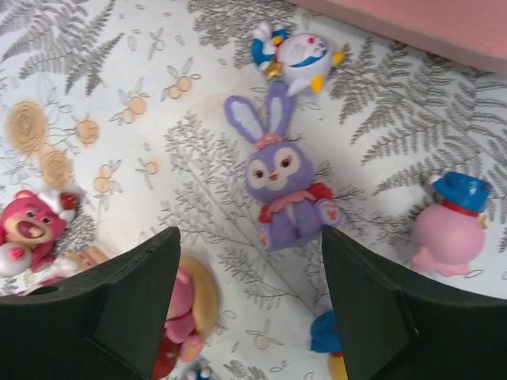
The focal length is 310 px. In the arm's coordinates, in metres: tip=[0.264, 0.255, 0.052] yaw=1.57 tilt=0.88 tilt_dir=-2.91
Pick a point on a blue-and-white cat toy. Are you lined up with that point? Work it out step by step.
Blue-and-white cat toy: at (303, 58)
Where the gripper would land if it went straight down: (256, 230)
Gap right in the picture ≈ 0.023 m
Gap up in the picture ≈ 0.085 m
Picture right, in the arm's axes = (cos(yaw), sin(yaw)) = (cos(1.57), sin(1.57)) = (0.001, 1.000)
Picture up, in the arm's axes = (-sin(yaw), cos(yaw)) = (-1.000, 0.001)
Move = gap right · picture right + gap up · picture up = 0.023 · (0.001, 1.000) + 0.085 · (-1.000, 0.001) = (-0.085, 0.023) m
Goal = tip + move = (0.264, 0.255) + (-0.085, 0.023) = (0.179, 0.278) m
Distance to move = √((-0.085)² + 0.023²) = 0.088 m
Lined up (within 0.02 m)? 0.088 ≥ 0.02, so no
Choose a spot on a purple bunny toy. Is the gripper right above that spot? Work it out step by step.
Purple bunny toy: at (298, 206)
Where the gripper would land if it went straight down: (256, 230)
Gap right in the picture ≈ 0.021 m
Gap up in the picture ≈ 0.013 m
Picture right, in the arm's axes = (cos(yaw), sin(yaw)) = (cos(1.57), sin(1.57)) = (0.001, 1.000)
Picture up, in the arm's axes = (-sin(yaw), cos(yaw)) = (-1.000, 0.001)
Move = gap right · picture right + gap up · picture up = 0.021 · (0.001, 1.000) + 0.013 · (-1.000, 0.001) = (-0.013, 0.021) m
Goal = tip + move = (0.264, 0.255) + (-0.013, 0.021) = (0.251, 0.276) m
Distance to move = √((-0.013)² + 0.021²) = 0.025 m
Lined up (within 0.02 m)? 0.025 ≥ 0.02, so no
